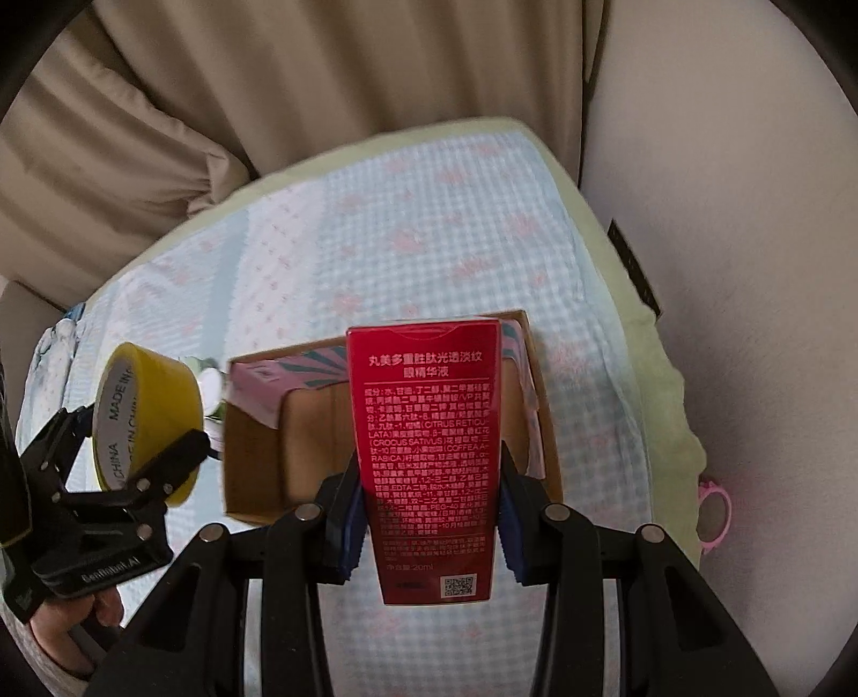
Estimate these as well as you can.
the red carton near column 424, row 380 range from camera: 8.7 centimeters
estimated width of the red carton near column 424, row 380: 4.0 centimeters
